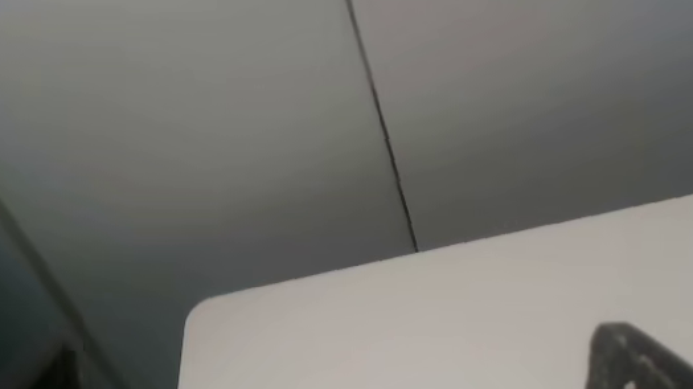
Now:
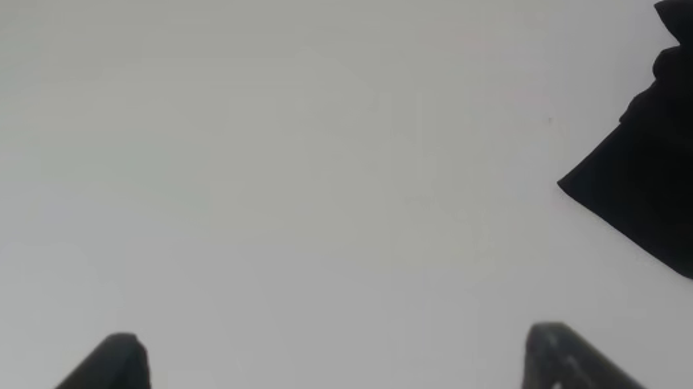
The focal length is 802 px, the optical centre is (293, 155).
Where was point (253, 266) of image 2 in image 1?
out of view
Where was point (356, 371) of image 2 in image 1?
out of view
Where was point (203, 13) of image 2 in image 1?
[452, 375]
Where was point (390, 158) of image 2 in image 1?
out of view
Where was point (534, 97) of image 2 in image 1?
out of view
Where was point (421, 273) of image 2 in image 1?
out of view
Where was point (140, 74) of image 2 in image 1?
out of view
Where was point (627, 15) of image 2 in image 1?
out of view
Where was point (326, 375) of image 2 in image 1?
out of view
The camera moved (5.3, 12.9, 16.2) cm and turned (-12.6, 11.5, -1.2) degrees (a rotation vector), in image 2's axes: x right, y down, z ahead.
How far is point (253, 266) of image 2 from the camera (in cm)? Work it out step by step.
Same point in image 1: out of view, so can't triangulate
Depth ~ 41.5 cm
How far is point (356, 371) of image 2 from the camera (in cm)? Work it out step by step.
Same point in image 1: out of view, so can't triangulate
Depth ~ 37.3 cm
